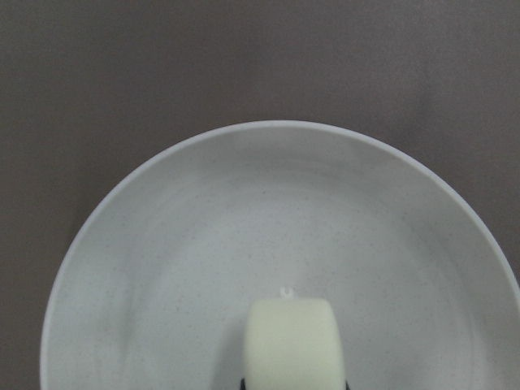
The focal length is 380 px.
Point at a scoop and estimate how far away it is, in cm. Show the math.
Pixel: (293, 351)
Endpoints: (244, 344), (340, 344)
Span in pixels = 340 - 244 = 96 px
True span ≈ 3.2 cm
Depth = focal length * true span / span in pixels = 380 * 3.2 / 96 = 12.7 cm
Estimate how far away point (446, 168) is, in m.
0.181
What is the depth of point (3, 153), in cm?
19.5
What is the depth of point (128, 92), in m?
0.194
